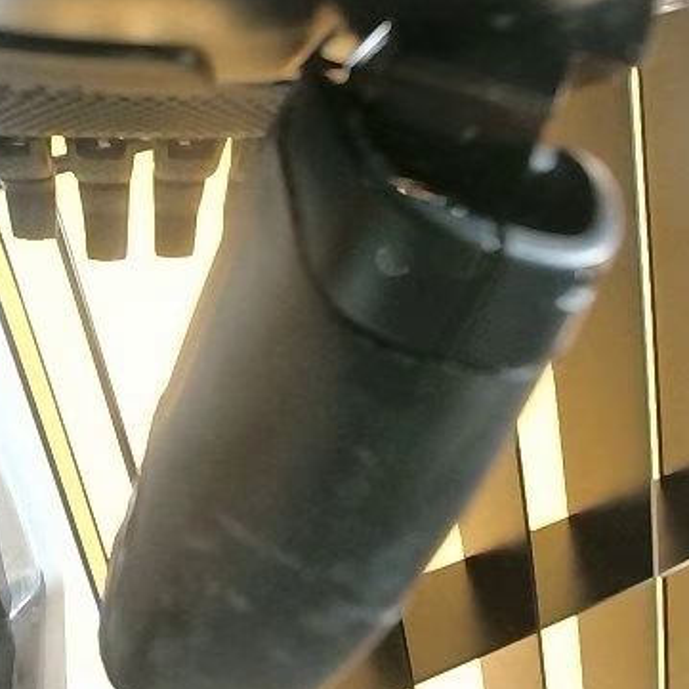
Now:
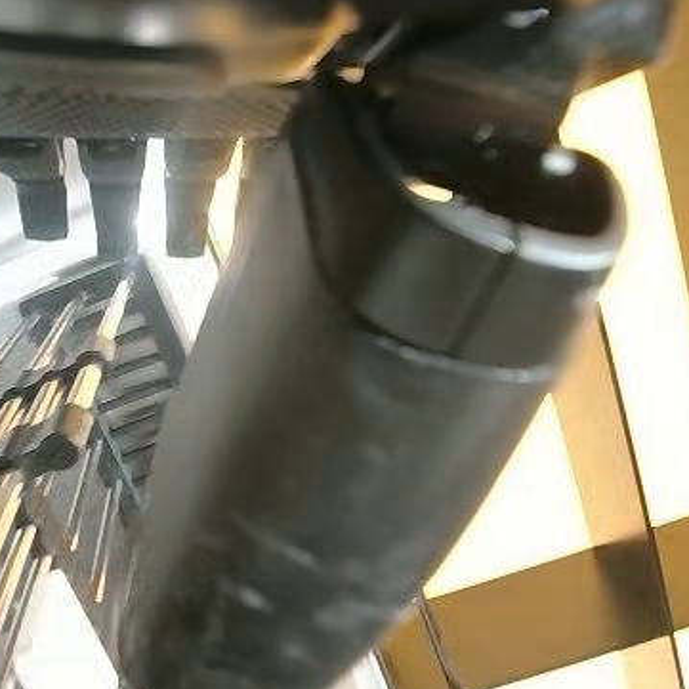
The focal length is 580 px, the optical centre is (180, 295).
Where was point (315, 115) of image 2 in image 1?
on the gripper
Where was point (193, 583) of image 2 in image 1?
on the gripper
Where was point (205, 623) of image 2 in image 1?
on the gripper
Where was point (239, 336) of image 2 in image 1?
on the gripper
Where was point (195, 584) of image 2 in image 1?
on the gripper
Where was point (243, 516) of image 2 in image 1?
on the gripper
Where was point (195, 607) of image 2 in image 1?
on the gripper
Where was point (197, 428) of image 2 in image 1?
on the gripper
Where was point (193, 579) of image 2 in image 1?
on the gripper
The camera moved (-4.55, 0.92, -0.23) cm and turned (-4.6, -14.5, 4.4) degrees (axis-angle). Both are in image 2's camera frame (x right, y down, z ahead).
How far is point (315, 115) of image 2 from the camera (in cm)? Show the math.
In image 1: it moves with the camera, so can't triangulate
Estimated depth: about 5.2 cm
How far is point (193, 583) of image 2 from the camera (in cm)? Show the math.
In image 1: it moves with the camera, so can't triangulate
Estimated depth: about 7.2 cm
